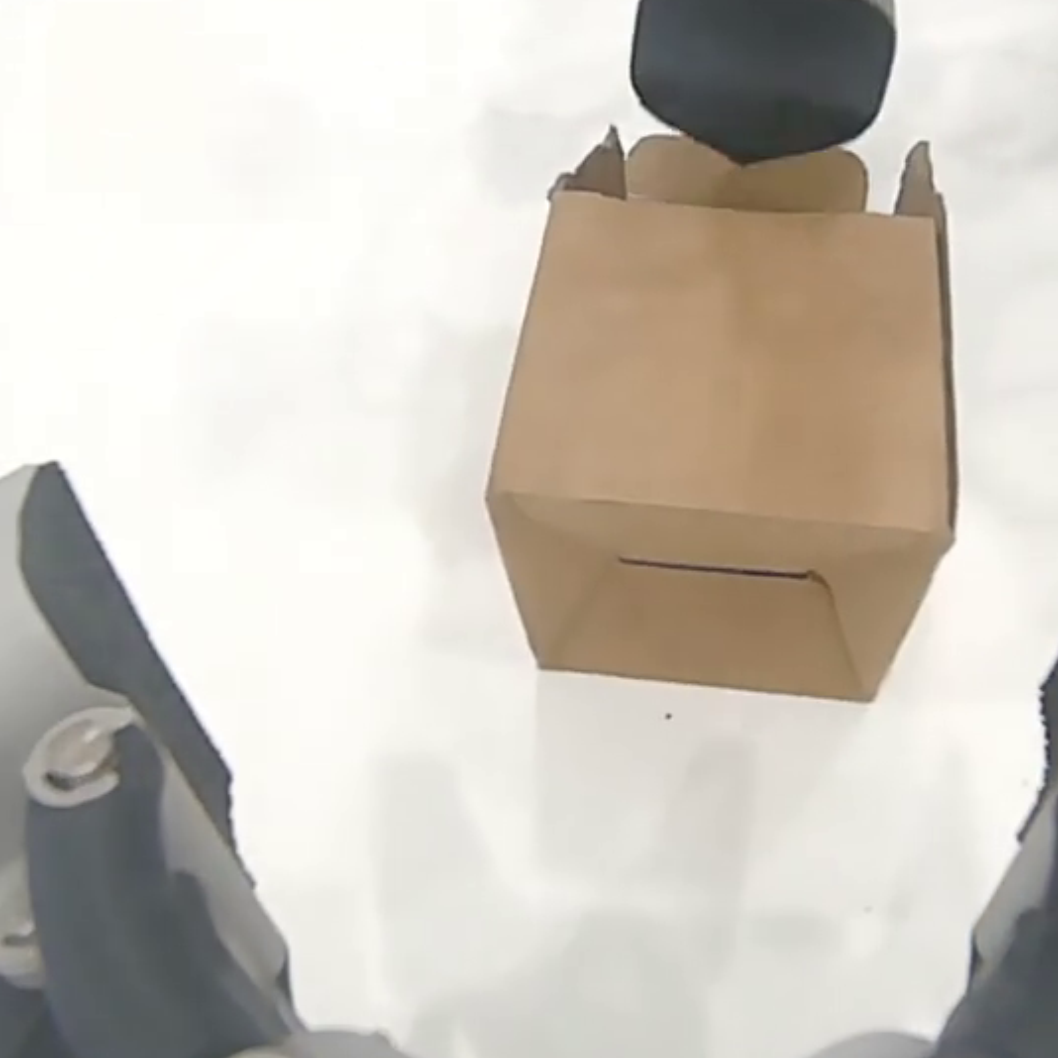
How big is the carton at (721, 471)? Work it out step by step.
True size ≈ 12.3 cm
Opposite edges: (713, 686), (734, 165)
Size in the image = √((734 − 713)² + (686 − 165)²) = 521 px
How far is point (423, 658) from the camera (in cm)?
23.3
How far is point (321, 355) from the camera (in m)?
0.287
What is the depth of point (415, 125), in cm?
34.4
